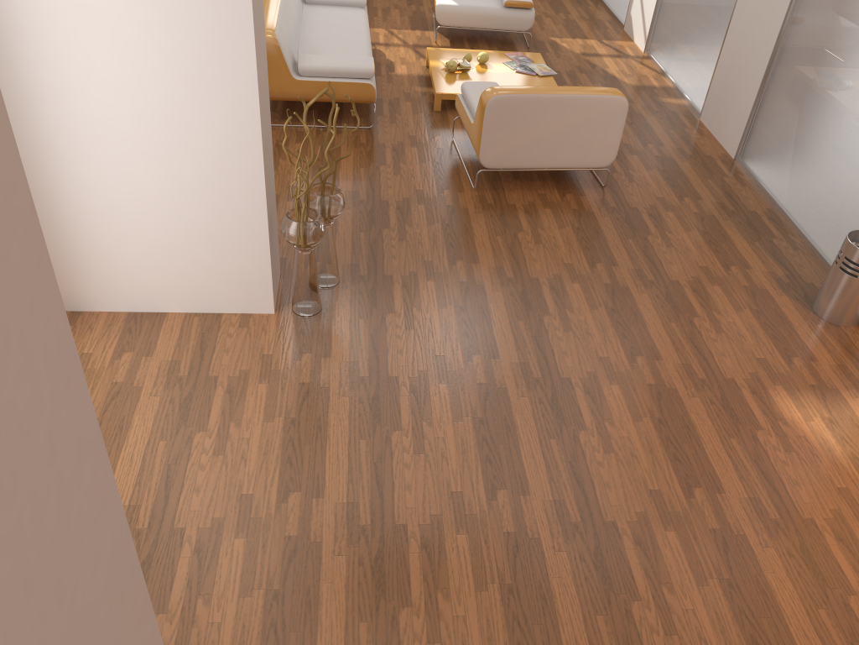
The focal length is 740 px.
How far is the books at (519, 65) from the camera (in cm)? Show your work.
Endpoints: (503, 63), (532, 69)
Real span ≈ 24.8 cm
Span in the image = sqrt((532 - 503)^2 + (69 - 63)^2) = 30 px
Depth = focal length * real span / span in the image = 740 * 24.8 / 30 = 611.7 cm
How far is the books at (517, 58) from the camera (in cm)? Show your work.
Endpoints: (507, 52), (530, 63)
Real span ≈ 22.2 cm
Span in the image = sqrt((530 - 507)^2 + (63 - 52)^2) = 25 px
Depth = focal length * real span / span in the image = 740 * 22.2 / 25 = 657.1 cm
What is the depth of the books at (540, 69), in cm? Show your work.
Endpoints: (527, 64), (556, 74)
Real span ≈ 25.4 cm
Span in the image = sqrt((556 - 527)^2 + (74 - 64)^2) = 31 px
Depth = focal length * real span / span in the image = 740 * 25.4 / 31 = 606.3 cm
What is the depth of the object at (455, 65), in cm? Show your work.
Endpoints: (442, 66), (470, 64)
Real span ≈ 22.8 cm
Span in the image = sqrt((470 - 442)^2 + (66 - 64)^2) = 28 px
Depth = focal length * real span / span in the image = 740 * 22.8 / 28 = 602.6 cm
